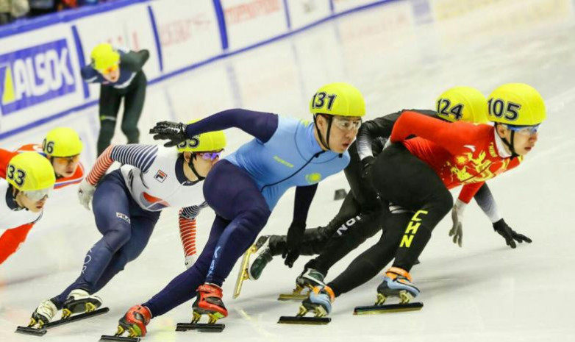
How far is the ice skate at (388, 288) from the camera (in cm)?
870.3
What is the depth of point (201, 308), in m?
8.758
